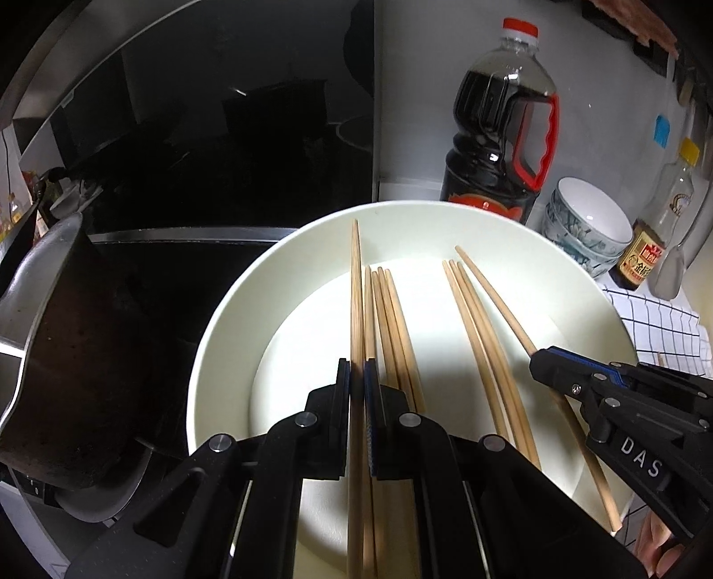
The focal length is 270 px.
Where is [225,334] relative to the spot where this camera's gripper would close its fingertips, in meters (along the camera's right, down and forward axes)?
(-0.076, -0.013, 0.016)

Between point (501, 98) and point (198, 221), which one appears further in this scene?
point (198, 221)

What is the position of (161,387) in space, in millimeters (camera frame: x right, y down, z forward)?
(-151, 69, 164)

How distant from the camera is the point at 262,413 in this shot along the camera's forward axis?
161 millimetres

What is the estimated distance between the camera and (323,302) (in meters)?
0.217

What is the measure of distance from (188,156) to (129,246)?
0.723ft

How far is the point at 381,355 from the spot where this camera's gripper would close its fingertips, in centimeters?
5.8

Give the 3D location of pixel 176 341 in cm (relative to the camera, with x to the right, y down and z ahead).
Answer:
(-17.1, 4.1, 21.6)

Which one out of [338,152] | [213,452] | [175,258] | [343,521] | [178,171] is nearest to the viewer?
[213,452]

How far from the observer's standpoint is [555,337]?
192 mm

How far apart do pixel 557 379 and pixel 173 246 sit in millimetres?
429

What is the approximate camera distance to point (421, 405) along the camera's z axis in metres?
0.159

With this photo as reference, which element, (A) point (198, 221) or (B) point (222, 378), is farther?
(A) point (198, 221)

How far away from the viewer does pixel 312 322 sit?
205 millimetres

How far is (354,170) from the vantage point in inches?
9.51

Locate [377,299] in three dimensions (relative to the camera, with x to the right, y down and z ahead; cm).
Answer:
(1.6, 0.2, 21.2)

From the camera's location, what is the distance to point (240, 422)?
148 millimetres

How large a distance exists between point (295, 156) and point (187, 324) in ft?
0.643

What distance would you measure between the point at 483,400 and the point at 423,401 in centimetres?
4.5

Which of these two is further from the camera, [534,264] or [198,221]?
[198,221]

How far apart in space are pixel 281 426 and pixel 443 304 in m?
0.172

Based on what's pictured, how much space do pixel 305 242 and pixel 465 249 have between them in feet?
0.456

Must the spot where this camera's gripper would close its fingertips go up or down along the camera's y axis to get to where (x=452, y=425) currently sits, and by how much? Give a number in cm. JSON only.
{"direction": "down", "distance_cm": 4.8}

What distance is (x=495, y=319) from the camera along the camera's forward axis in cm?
20.6

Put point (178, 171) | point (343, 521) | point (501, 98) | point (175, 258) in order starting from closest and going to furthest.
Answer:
1. point (343, 521)
2. point (501, 98)
3. point (178, 171)
4. point (175, 258)

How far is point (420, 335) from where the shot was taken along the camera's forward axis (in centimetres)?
19.9

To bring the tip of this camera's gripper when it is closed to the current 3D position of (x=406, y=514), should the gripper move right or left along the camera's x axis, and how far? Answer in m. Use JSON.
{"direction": "right", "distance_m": 0.029}
